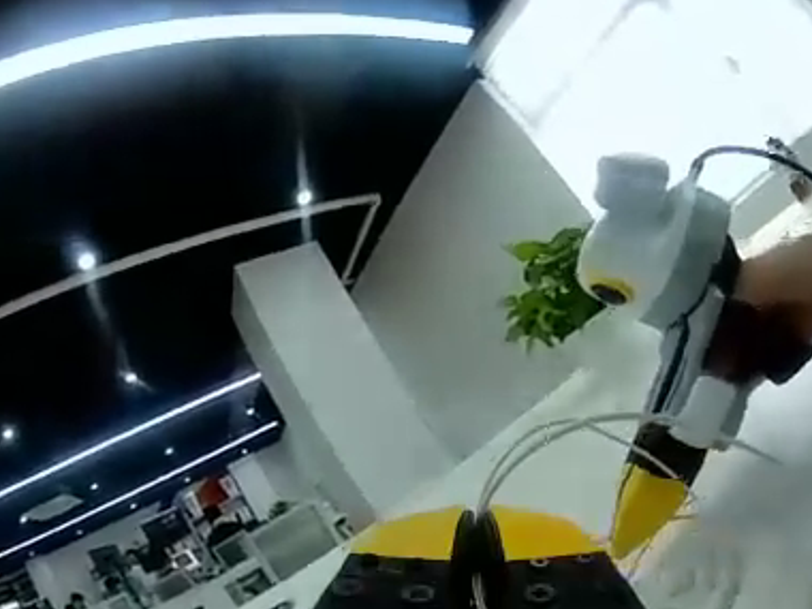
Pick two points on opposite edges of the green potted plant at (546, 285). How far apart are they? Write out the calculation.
Physical span ~ 22.2 cm
Opposite edges: (537, 242), (559, 339)
Span in pixels = sqrt((559 - 537)**2 + (339 - 242)**2) = 99 px
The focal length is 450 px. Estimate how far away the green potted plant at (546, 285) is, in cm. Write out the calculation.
Distance from the camera = focal length * physical span / span in pixels = 450 * 22.2 / 99 = 100.9 cm
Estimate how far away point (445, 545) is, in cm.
8.9
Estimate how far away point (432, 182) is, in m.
3.376
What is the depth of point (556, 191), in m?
2.699
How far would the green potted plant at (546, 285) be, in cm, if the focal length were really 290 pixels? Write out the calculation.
Distance from the camera = focal length * physical span / span in pixels = 290 * 22.2 / 99 = 65.0 cm
